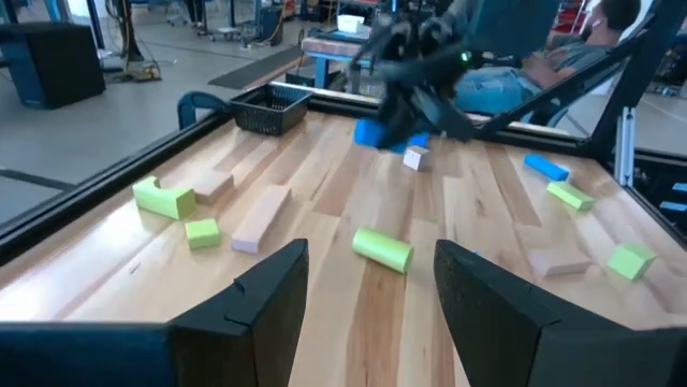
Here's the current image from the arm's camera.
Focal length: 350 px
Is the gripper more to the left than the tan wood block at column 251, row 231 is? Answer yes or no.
No

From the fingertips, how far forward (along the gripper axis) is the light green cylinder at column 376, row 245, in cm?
Roughly 23.3 centimetres

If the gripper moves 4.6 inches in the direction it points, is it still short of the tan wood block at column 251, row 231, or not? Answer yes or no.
Yes

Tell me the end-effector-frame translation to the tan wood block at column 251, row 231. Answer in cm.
11.5 centimetres left / 11.2 centimetres down / 25.1 centimetres forward

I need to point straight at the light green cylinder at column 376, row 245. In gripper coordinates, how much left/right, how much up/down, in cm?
2.1 centimetres right / 11.9 centimetres down

